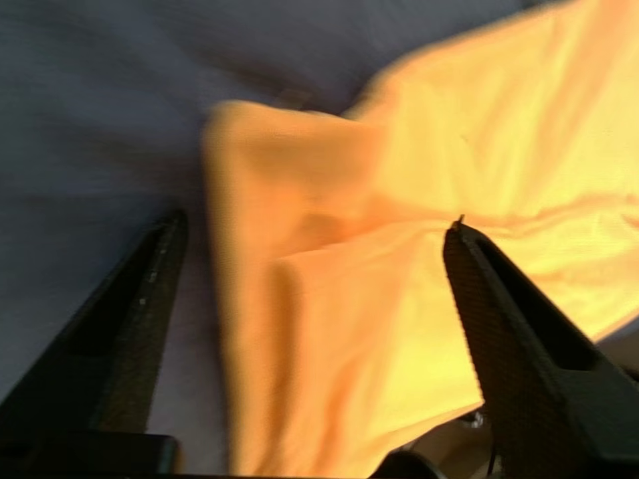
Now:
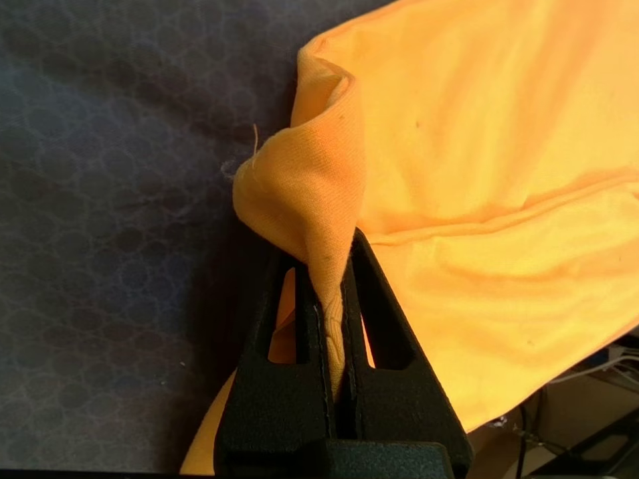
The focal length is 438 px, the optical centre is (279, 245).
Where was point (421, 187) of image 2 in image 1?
[464, 190]
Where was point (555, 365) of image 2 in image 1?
hidden
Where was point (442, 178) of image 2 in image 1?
[479, 185]
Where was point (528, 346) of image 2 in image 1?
hidden
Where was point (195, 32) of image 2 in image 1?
[318, 50]
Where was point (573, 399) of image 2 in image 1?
hidden
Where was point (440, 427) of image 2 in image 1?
on the gripper
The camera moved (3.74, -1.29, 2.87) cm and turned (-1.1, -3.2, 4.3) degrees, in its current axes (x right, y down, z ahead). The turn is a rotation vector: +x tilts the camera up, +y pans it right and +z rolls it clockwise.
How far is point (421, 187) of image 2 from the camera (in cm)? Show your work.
Same point in image 1: (464, 190)
Lens distortion: small
Corrected for the turn = (464, 190) rotated by (1.1, 3.2, -4.3) degrees = (489, 165)
Parallax in x = 489 - 421 = 68 px
Pixels from centre = 489 - 279 = 210 px
Depth = (focal length * move right - pixels from centre * move ahead) / parallax = (438 * 3.74 - 210 * 2.87) / 68 = (1638.12 - 602.7) / 68 = 1035.42 / 68 = 15.2 cm
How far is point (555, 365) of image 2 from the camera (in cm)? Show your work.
Same point in image 1: hidden, so can't triangulate
Estimated depth ≈ 21.8 cm
